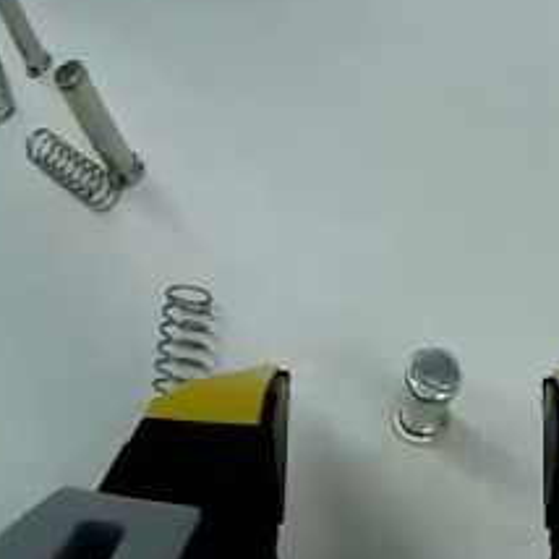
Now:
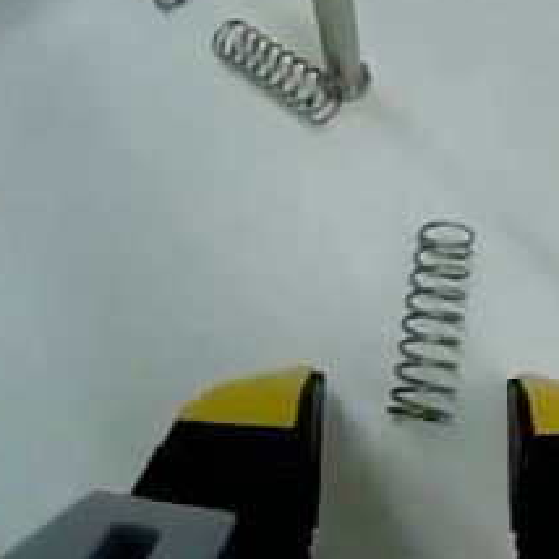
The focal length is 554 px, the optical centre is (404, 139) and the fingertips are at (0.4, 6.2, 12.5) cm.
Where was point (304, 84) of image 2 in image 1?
[92, 179]
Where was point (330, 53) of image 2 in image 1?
[102, 152]
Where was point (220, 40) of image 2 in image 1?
[30, 147]
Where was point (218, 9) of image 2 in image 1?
[36, 117]
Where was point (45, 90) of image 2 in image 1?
out of view
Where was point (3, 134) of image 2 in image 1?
out of view
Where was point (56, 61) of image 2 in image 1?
out of view
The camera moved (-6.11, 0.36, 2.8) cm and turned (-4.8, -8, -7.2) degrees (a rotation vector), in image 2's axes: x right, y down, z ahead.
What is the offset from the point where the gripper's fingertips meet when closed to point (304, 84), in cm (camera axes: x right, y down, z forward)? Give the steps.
Same point in image 1: (92, 179)
Lens distortion: too large to triangulate
Depth ≈ 17.9 cm
Right of the camera = (x - centre x) * depth / focal length = (304 - 404) * 17.9 / 554 = -3.2 cm
Down from the camera = (y - centre y) * depth / focal length = (84 - 139) * 17.9 / 554 = -1.8 cm
From the fingertips = (right, down, depth) - fingertips = (-3.2, -1.8, 17.9) - (0.4, 6.2, 12.5) = (-3.6, -8.0, 5.4) cm
Between the fingers? no
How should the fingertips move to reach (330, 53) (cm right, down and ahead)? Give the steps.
Same point in image 1: (102, 152)
Lens distortion: too large to triangulate
Depth ≈ 16.8 cm
Right of the camera = (x - centre x) * depth / focal length = (330 - 404) * 16.8 / 554 = -2.2 cm
Down from the camera = (y - centre y) * depth / focal length = (53 - 139) * 16.8 / 554 = -2.6 cm
From the fingertips = (right, down, depth) - fingertips = (-2.2, -2.6, 16.8) - (0.4, 6.2, 12.5) = (-2.6, -8.8, 4.3) cm
Between the fingers? no
